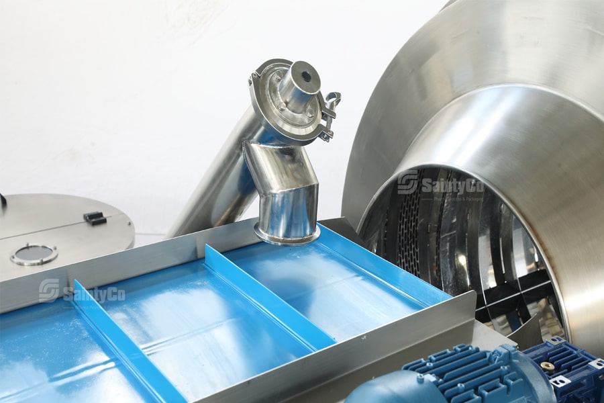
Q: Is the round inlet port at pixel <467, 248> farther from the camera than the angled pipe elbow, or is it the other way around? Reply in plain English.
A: It would be the round inlet port.
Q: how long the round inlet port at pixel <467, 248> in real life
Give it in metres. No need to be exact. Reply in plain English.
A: That's around 0.4 m.
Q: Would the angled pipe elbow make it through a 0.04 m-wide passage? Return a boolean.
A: False
